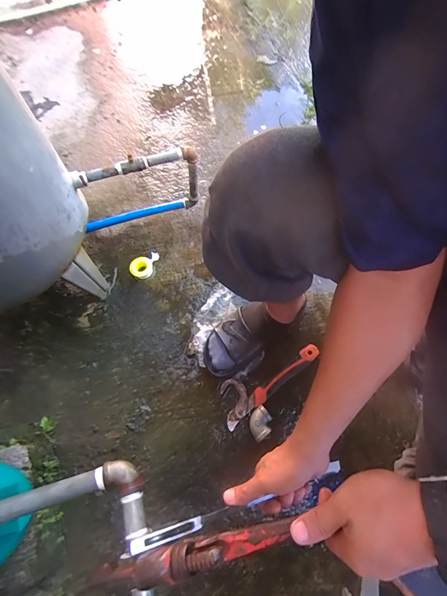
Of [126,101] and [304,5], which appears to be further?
[304,5]

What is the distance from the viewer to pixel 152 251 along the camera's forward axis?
2.616 feet

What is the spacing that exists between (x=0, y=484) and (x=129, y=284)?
43.9 centimetres

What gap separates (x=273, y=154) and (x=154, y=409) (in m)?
0.56

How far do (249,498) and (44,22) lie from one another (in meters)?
1.90

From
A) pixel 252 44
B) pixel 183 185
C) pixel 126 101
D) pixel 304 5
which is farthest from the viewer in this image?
pixel 304 5

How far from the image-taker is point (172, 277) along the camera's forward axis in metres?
0.77

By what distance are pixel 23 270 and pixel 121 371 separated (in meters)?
0.28

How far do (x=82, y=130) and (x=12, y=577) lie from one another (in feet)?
3.58

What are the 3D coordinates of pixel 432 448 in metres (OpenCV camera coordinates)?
(0.265, 0.190, 0.394)

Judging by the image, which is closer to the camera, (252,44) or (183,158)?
(183,158)

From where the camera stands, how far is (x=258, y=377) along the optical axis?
675 mm

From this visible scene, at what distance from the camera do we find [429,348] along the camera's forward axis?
381 mm

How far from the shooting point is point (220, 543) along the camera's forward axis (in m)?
0.33

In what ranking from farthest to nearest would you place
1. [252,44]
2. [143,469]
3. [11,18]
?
[11,18] → [252,44] → [143,469]

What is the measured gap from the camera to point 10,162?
41.7cm

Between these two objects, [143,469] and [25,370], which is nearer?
[143,469]

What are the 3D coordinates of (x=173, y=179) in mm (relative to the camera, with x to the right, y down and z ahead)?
(-143, -341, 888)

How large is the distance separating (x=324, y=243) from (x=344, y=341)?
0.12 metres

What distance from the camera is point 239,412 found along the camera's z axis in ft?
2.08

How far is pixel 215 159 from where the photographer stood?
915mm

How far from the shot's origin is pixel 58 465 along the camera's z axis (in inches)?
23.98

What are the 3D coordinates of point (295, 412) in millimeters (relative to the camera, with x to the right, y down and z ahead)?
(145, 229, 629)
